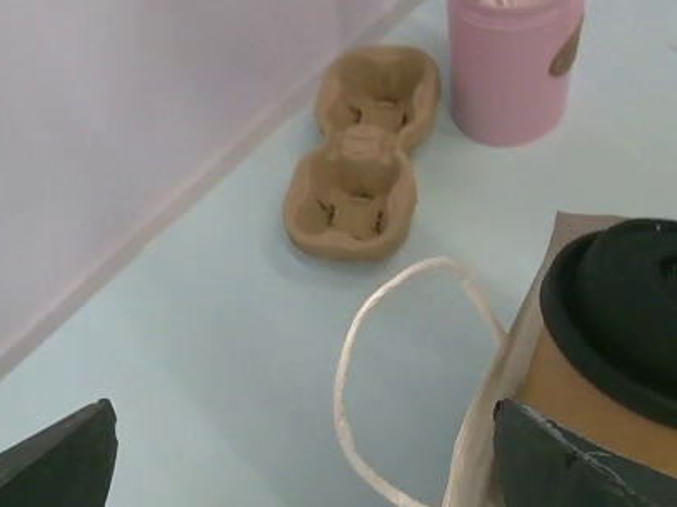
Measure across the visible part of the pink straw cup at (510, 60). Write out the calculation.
True span ≈ 10.0 cm
Opposite edges: (450, 63), (575, 58)
Span in the image = sqrt((575 - 450)^2 + (63 - 58)^2) = 125 px
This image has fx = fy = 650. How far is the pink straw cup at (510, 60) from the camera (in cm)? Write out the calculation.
Distance from the camera = focal length * true span / span in the image = 650 * 10.0 / 125 = 52.0 cm
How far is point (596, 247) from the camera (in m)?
0.215
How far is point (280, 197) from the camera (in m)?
0.638
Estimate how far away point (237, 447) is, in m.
0.548
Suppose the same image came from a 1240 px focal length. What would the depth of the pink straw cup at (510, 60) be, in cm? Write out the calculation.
Distance from the camera = focal length * true span / span in the image = 1240 * 10.0 / 125 = 99.2 cm
